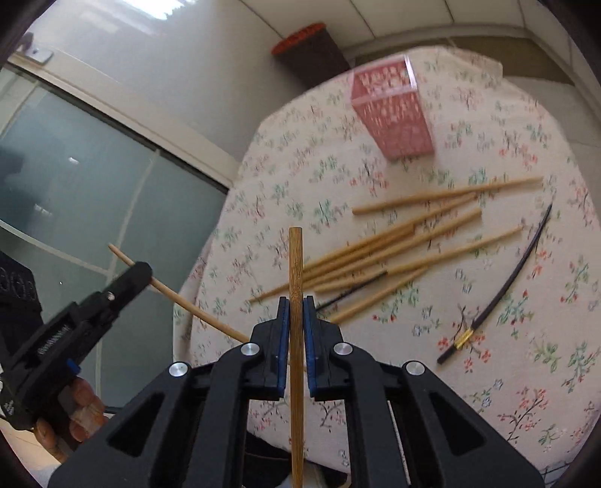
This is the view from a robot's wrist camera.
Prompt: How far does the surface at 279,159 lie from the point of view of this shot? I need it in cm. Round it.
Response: Looks like 42 centimetres.

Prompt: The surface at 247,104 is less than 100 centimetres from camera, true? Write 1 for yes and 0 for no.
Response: 1

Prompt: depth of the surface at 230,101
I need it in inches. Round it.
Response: Roughly 25 inches from the viewpoint.

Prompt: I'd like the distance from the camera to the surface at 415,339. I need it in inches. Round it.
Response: Close to 7 inches.

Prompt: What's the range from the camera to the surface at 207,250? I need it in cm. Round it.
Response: Close to 45 centimetres.

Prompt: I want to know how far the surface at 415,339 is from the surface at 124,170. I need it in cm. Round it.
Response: About 52 centimetres apart.

